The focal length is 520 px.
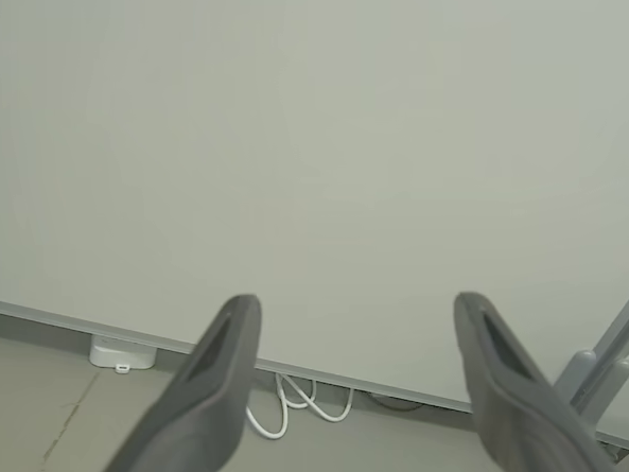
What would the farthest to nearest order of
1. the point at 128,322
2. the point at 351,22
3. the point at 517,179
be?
the point at 128,322
the point at 517,179
the point at 351,22

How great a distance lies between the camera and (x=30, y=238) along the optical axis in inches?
27.94

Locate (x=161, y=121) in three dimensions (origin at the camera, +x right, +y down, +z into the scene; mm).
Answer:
(-178, -134, 645)

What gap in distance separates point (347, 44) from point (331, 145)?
120 mm

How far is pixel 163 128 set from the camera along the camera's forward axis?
64.8 cm

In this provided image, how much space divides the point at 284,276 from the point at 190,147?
21.1 cm

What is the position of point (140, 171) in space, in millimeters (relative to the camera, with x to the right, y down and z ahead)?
(-212, -79, 671)

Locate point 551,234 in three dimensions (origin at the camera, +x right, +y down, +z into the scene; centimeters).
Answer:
(33.9, -0.2, 71.0)

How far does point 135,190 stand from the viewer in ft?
2.239

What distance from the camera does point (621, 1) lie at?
0.580m

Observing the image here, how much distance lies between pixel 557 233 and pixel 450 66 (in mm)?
288

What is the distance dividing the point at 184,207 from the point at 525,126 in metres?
0.449

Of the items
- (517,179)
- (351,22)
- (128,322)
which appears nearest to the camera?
(351,22)

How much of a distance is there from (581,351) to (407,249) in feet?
1.199

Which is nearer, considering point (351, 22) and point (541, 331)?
point (351, 22)

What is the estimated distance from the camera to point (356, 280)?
0.740 m

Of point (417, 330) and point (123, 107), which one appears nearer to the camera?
point (123, 107)

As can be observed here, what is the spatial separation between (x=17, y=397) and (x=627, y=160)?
0.877 m

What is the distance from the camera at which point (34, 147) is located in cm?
66.0

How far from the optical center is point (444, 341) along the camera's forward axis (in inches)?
30.99

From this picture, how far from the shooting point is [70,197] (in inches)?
27.02

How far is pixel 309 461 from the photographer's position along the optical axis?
751 mm
